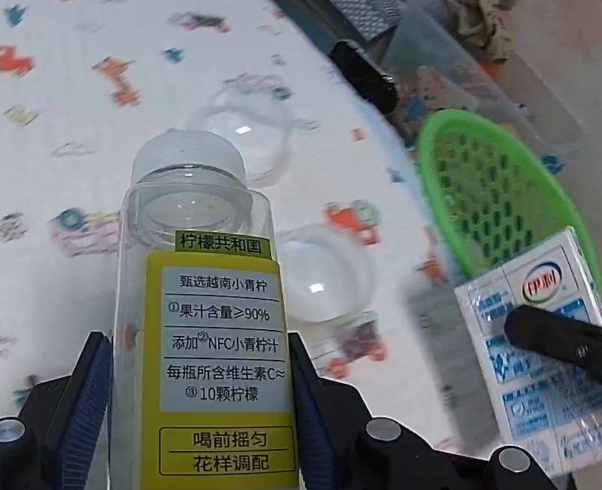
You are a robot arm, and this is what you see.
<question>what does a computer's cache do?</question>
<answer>it keeps often-used data close at hand so the computer can get to it faster.</answer>
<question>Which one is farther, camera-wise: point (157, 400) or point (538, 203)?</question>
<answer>point (538, 203)</answer>
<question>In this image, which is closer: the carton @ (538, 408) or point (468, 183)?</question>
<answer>the carton @ (538, 408)</answer>
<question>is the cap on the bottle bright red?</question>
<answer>no, it's white or clear</answer>
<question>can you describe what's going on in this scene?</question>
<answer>a gripper with dark fingers is around a clear plastic bottle with a yellow label, above a white surface printed with colourful cartoon animals and vehicles. two clear round plastic things sit behind the bottle, and on the right another dark gripper part is by a small white and blue carton. there's also a basket with holes and a clear plastic bin with some stuff in it near the top right.</answer>
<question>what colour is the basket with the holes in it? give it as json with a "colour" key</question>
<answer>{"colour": "green"}</answer>
